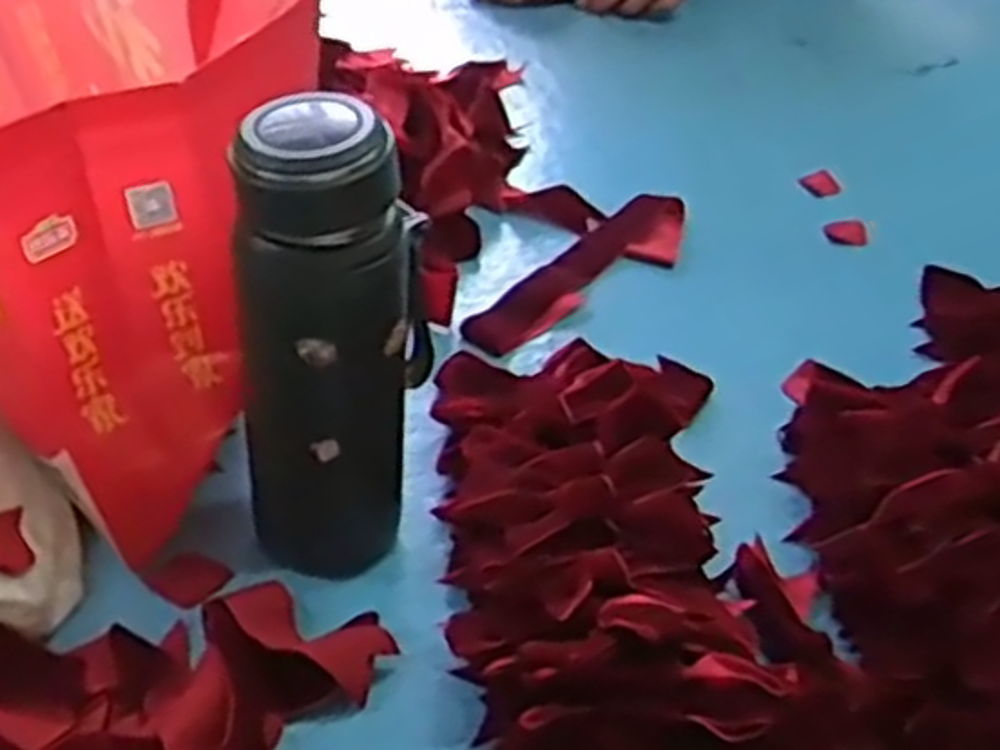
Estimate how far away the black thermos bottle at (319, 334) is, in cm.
60.0
